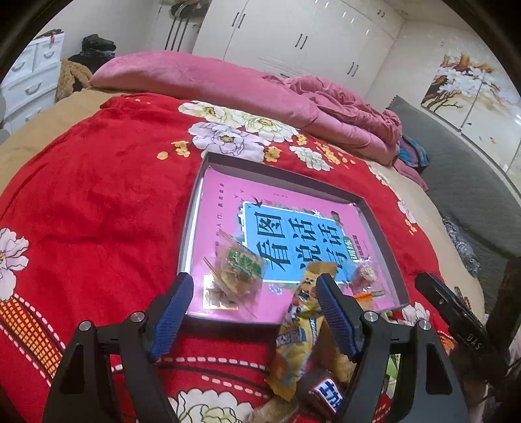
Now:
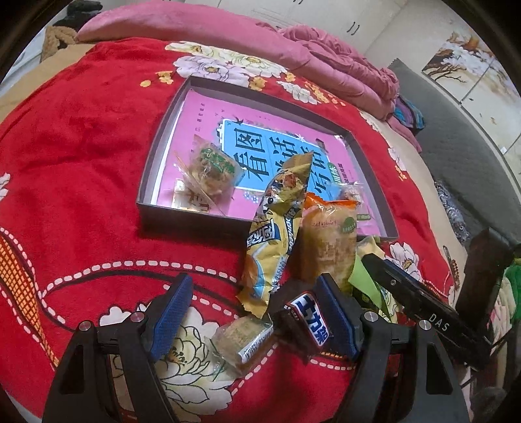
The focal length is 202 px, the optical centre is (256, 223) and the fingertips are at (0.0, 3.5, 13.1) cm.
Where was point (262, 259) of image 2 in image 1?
[290, 357]
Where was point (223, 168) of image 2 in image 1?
[251, 272]
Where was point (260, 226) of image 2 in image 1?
[289, 330]
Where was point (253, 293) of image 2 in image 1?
[281, 381]
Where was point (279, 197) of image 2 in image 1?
[306, 306]
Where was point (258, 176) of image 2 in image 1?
[280, 266]
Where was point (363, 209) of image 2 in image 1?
[377, 286]
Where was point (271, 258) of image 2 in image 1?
[298, 356]
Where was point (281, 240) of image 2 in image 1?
[307, 341]
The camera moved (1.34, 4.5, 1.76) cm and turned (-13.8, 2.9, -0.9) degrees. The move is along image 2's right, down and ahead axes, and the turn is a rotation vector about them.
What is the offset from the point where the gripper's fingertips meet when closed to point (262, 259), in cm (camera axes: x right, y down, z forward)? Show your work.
In image 1: (290, 357)
Lens distortion: too large to triangulate
Depth ≈ 12.7 cm
Right of the camera = (x - centre x) × depth / focal length = (262 - 256) × 12.7 / 202 = 0.4 cm
Down from the camera = (y - centre y) × depth / focal length = (259 - 223) × 12.7 / 202 = 2.3 cm
From the fingertips = (right, down, depth) - fingertips = (0.4, 2.3, 12.7) - (0.0, 3.5, 13.1) = (0.4, -1.2, -0.4) cm
Is that point where the fingertips would close? maybe
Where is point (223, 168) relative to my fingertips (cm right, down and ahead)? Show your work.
In image 1: (251, 272)
Lens distortion: too large to triangulate
Depth ≈ 15.9 cm
Right of the camera ≈ -2.8 cm
Down from the camera ≈ -4.5 cm
From the fingertips = (right, down, depth) - fingertips = (-2.8, -4.5, 15.9) - (0.0, 3.5, 13.1) = (-2.8, -8.0, 2.8) cm
Is that point where the fingertips would close? no
